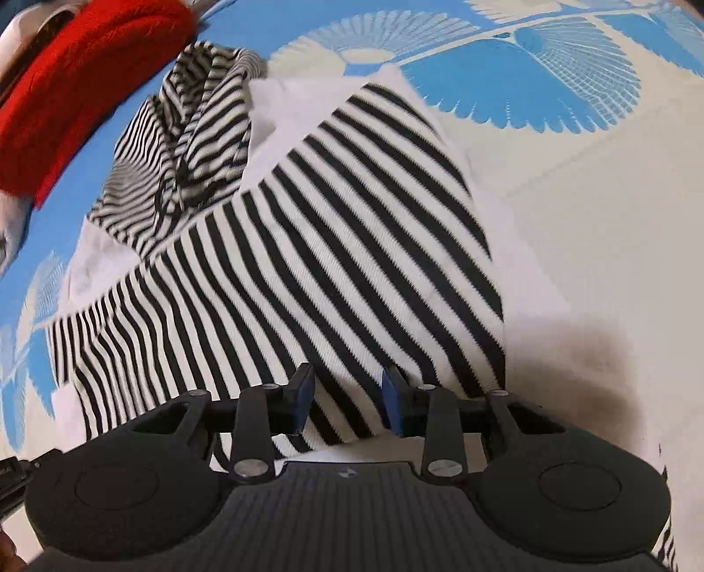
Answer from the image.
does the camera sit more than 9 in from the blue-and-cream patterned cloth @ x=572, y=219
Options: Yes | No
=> No
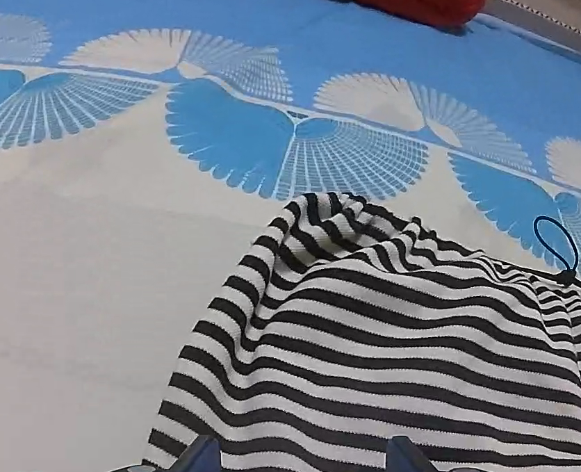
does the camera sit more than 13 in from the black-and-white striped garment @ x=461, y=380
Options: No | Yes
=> No
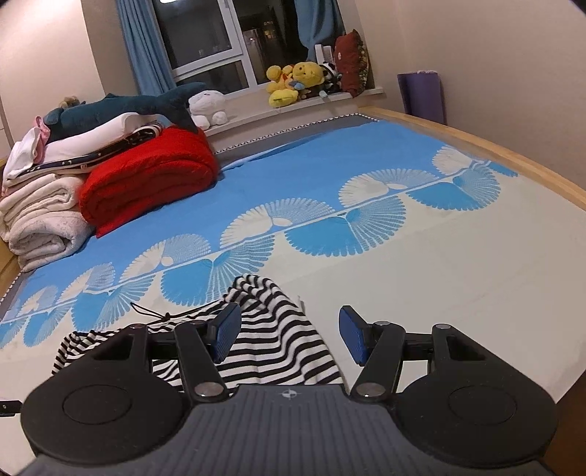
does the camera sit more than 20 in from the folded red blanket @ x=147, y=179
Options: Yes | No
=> Yes
